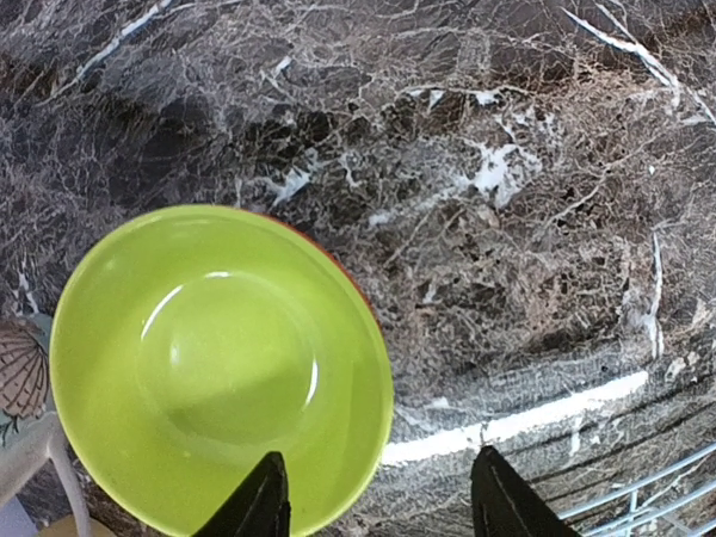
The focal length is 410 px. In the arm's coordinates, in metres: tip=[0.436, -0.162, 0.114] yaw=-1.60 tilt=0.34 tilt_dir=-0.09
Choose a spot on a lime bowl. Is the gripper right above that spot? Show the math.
Lime bowl: at (216, 345)
Spot straight below the gripper: (379, 426)
Gap right in the image ≈ -0.061 m
Gap up in the image ≈ 0.016 m
Image right, in the arm's axes = (cos(yaw), sin(yaw)) = (cos(-1.60), sin(-1.60)) = (-0.029, -1.000)
Image up, in the arm's axes = (-sin(yaw), cos(yaw)) = (1.000, -0.029)
Move = gap right × image right + gap up × image up = -0.061 × (-0.029, -1.000) + 0.016 × (1.000, -0.029) = (0.018, 0.061) m
Goal = tip + move = (0.436, -0.162) + (0.018, 0.061) = (0.454, -0.101) m
Distance to move = √(0.018² + 0.061²) = 0.064 m
Lined up (within 0.02 m)? 0.064 ≥ 0.02, so no
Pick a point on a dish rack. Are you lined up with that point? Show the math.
Dish rack: at (646, 507)
Spot straight below the gripper: (379, 426)
Gap right in the image ≈ 0.183 m
Gap up in the image ≈ -0.135 m
Image right, in the arm's axes = (cos(yaw), sin(yaw)) = (cos(-1.60), sin(-1.60)) = (-0.029, -1.000)
Image up, in the arm's axes = (-sin(yaw), cos(yaw)) = (1.000, -0.029)
Move = gap right × image right + gap up × image up = 0.183 × (-0.029, -1.000) + (-0.135) × (1.000, -0.029) = (-0.140, -0.179) m
Goal = tip + move = (0.436, -0.162) + (-0.140, -0.179) = (0.296, -0.341) m
Distance to move = √((-0.140)² + (-0.179)²) = 0.227 m
Lined up (within 0.02 m)? 0.227 ≥ 0.02, so no
